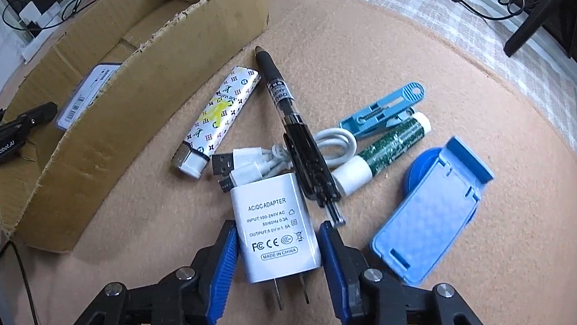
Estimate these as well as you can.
Depth reading at the adapter at <276, 231>? [mm] A rough figure will do. Just the number. 103
What's the minimum gripper opening that fits around the adapter at <276, 231>? [mm] A rough figure will do. Just the number. 32
